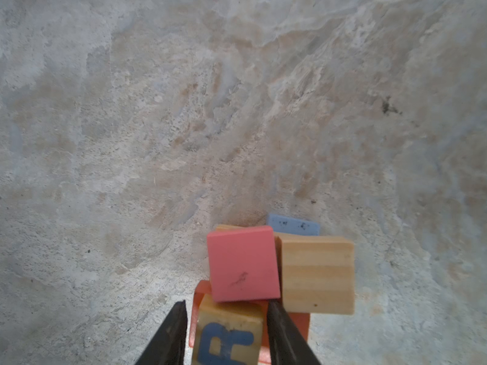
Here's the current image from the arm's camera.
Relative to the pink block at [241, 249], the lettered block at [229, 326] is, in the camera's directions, 0.5 centimetres left, 2.9 centimetres down and 0.4 centimetres back.
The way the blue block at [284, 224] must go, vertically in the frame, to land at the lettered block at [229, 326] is down.
